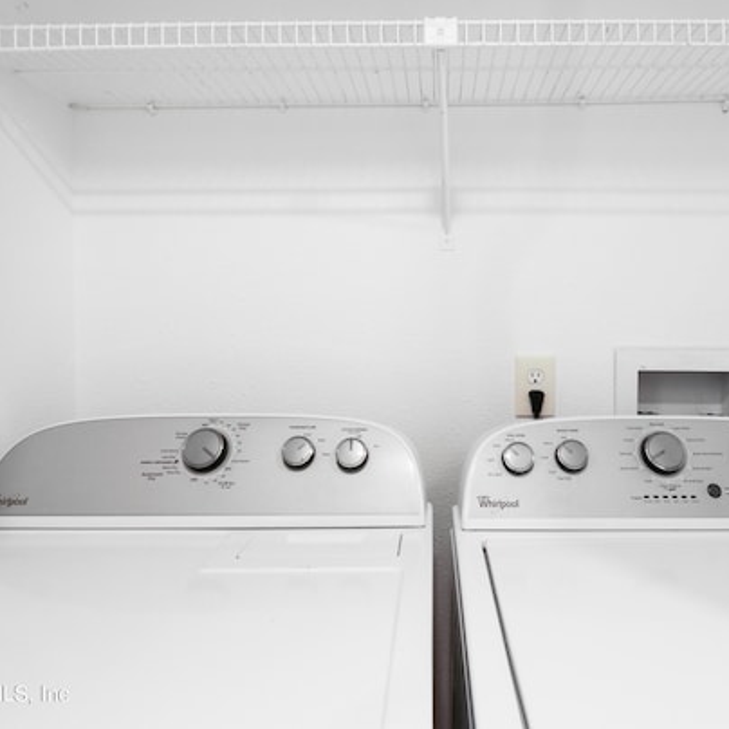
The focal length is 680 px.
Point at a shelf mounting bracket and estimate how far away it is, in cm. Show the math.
Location: (441, 44)
Opposite edges: (441, 18), (448, 248)
Span in the image = sqrt((448 - 441)^2 + (248 - 18)^2) = 230 px
Physical span: about 31.8 cm
Distance = focal length * physical span / span in the image = 680 * 31.8 / 230 = 94.0 cm
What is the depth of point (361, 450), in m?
1.016
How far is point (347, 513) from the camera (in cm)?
99.0
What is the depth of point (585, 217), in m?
1.266
